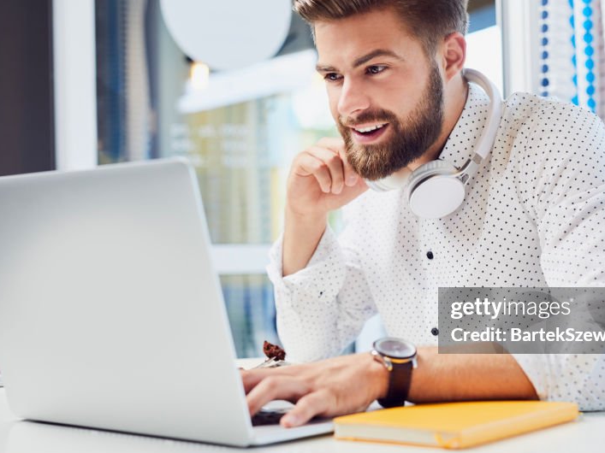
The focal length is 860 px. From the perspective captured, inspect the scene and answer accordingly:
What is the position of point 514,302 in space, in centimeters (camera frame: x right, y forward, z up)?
(35, 139, -12)

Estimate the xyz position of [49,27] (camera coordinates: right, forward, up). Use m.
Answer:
(-1.09, 3.80, 0.86)

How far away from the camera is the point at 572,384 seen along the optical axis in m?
0.99

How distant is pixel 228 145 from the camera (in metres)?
3.47

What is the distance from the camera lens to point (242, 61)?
3458mm

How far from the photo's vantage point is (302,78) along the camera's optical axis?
346 cm

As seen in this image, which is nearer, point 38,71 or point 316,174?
point 316,174

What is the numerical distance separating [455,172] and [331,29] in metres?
0.32

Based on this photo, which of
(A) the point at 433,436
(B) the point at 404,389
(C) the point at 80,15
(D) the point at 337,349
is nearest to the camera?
(A) the point at 433,436

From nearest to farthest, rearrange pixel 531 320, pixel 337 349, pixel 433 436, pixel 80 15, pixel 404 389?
pixel 433 436, pixel 404 389, pixel 531 320, pixel 337 349, pixel 80 15

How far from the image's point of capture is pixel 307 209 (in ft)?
4.92

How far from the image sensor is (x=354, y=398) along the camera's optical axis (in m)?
0.92

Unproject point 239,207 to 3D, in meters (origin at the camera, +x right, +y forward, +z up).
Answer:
(-0.25, 3.47, 0.08)

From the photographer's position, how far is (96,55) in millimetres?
3353

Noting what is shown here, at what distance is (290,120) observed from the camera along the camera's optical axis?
11.4 feet

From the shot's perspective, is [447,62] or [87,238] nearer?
[87,238]

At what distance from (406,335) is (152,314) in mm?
818

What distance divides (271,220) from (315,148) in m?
1.98

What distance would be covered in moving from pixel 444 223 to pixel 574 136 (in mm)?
269

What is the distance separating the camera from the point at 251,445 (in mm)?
818

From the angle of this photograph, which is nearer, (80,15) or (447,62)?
(447,62)

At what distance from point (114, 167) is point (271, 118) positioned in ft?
8.90

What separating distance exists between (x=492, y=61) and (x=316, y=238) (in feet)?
4.48
